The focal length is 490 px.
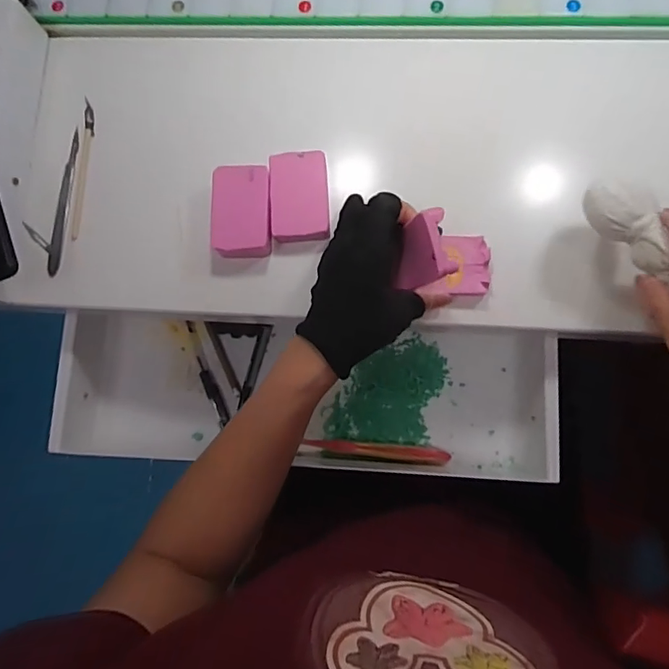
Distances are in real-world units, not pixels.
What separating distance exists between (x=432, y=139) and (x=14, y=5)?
0.510 m

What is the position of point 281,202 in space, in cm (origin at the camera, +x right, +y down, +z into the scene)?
(-4.3, -10.8, 39.7)

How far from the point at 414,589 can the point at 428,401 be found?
226 mm

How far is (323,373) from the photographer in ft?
1.113

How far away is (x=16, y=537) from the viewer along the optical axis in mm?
1558

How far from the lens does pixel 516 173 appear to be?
0.733 m

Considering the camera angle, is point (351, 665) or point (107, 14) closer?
point (351, 665)

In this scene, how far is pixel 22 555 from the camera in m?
1.578

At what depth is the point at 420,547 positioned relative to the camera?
0.437 m

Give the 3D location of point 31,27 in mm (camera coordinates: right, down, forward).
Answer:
(-265, -269, 428)

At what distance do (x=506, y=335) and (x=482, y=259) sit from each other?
0.121 meters

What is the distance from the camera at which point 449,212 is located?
775 millimetres

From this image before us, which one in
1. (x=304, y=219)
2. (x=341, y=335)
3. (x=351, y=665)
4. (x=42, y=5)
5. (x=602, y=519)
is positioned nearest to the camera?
(x=351, y=665)

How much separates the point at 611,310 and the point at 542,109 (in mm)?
427

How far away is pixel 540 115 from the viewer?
683 mm

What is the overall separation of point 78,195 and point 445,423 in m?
0.399

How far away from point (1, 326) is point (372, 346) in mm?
1407

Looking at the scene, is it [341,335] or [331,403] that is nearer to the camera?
[341,335]

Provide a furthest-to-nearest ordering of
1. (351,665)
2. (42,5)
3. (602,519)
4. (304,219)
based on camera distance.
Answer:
(602,519)
(42,5)
(304,219)
(351,665)

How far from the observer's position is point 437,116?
0.690 metres

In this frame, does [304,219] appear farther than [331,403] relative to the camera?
No

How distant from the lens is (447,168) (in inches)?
28.98

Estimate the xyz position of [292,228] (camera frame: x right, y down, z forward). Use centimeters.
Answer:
(-3.4, -8.7, 40.1)
